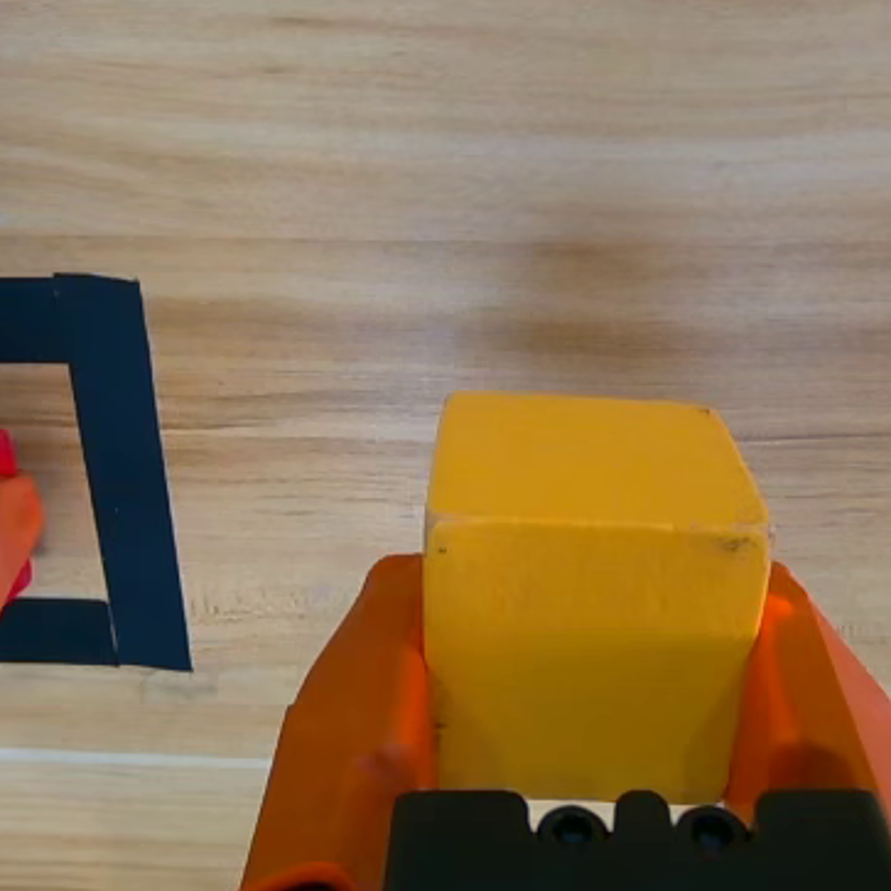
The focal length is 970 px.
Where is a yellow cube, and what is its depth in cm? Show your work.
Position in the image: (595, 531)
Opposite edges: (425, 591), (758, 606)
Apparent size = √((758 − 425)² + (606 − 591)²) = 333 px
Physical size ≈ 4.0 cm
Distance from the camera = focal length × physical size / apparent size = 970 × 4.0 / 333 = 11.7 cm
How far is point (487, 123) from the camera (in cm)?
19.9
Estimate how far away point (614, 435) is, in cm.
13.1
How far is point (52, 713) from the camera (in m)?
0.26
